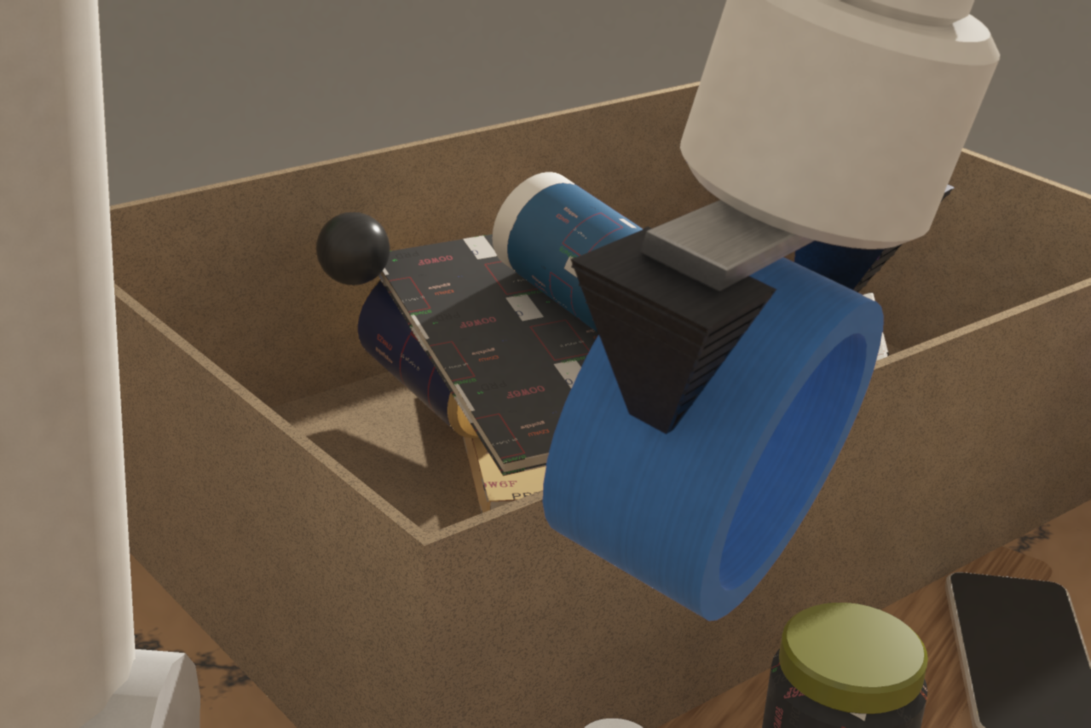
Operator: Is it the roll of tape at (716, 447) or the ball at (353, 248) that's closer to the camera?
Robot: roll of tape
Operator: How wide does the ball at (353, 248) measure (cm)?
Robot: 4.5
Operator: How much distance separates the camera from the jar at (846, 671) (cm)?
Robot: 69.2
